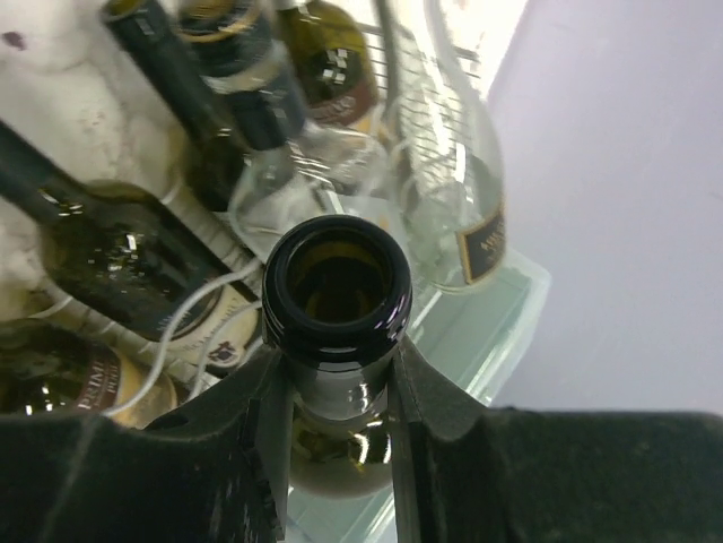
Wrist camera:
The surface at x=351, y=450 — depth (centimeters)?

roughly 16.4 cm

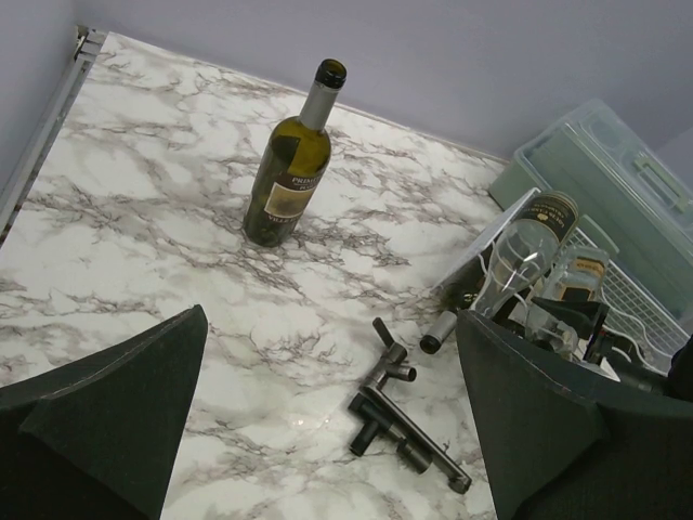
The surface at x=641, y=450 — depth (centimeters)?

roughly 5.6 cm

